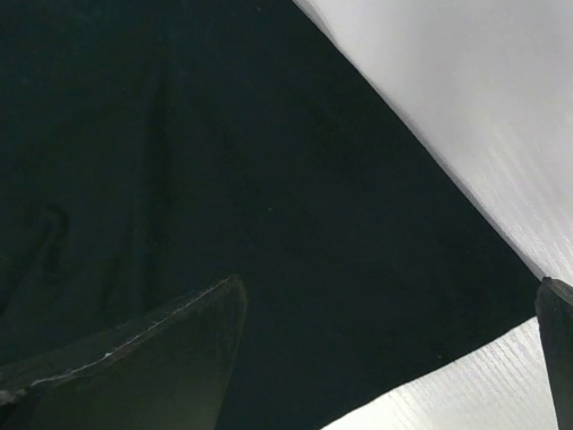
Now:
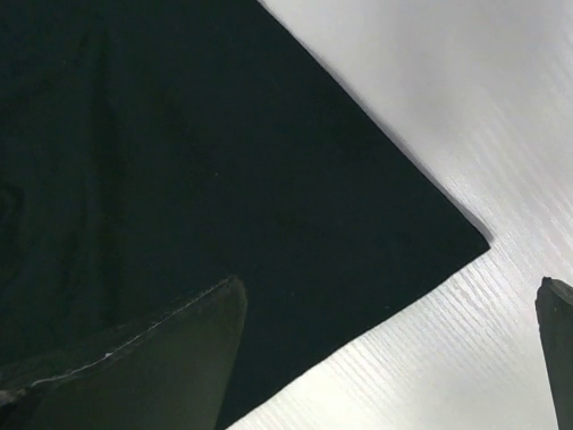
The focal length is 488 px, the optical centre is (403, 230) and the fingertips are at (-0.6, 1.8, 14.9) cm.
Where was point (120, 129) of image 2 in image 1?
[174, 158]
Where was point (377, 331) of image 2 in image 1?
[426, 380]
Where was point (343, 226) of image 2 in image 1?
[398, 270]
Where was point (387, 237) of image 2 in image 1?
[444, 284]
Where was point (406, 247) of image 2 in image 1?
[464, 296]
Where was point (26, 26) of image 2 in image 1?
[90, 52]
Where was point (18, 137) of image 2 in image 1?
[70, 160]
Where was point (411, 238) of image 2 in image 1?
[469, 287]
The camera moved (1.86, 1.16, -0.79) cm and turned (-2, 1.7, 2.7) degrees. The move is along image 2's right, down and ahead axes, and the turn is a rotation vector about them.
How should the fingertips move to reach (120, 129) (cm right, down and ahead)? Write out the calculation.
Match in image 1: (174, 158)
Lens distortion: small
Corrected for the turn = (174, 158) rotated by (2, -1.7, -2.7) degrees = (151, 151)
Shift in x = 151 - 120 = 31 px
Pixels from centre = 151 - 403 = -252 px
Depth = (focal length * move right - pixels from centre * move ahead) / shift = (488 * 1.86 - (-252) * (-0.79)) / 31 = (907.68 - 199.08) / 31 = 708.6 / 31 = 22.9 cm
Right of the camera = (x - centre x) * depth / focal length = (120 - 403) * 22.9 / 488 = -13.3 cm
Down from the camera = (y - centre y) * depth / focal length = (129 - 230) * 22.9 / 488 = -4.7 cm
From the fingertips = (right, down, depth) - fingertips = (-13.3, -4.7, 22.9) - (-0.6, 1.8, 14.9) = (-12.7, -6.5, 8.0) cm
Between the fingers? no
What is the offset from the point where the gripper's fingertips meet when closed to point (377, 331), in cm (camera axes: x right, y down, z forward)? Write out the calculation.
Match in image 1: (426, 380)
Lens distortion: small
Corrected for the turn = (426, 380) rotated by (2, -1.7, -2.7) degrees = (418, 360)
Shift in x = 418 - 377 = 41 px
Pixels from centre = 418 - 403 = 15 px
Depth = (focal length * move right - pixels from centre * move ahead) / shift = (488 * 1.86 - 15 * (-0.79)) / 41 = (907.68 - (-11.85)) / 41 = 919.53 / 41 = 22.4 cm
Right of the camera = (x - centre x) * depth / focal length = (377 - 403) * 22.4 / 488 = -1.2 cm
Down from the camera = (y - centre y) * depth / focal length = (331 - 230) * 22.4 / 488 = 4.6 cm
From the fingertips = (right, down, depth) - fingertips = (-1.2, 4.6, 22.4) - (-0.6, 1.8, 14.9) = (-0.6, 2.8, 7.5) cm
Between the fingers? no
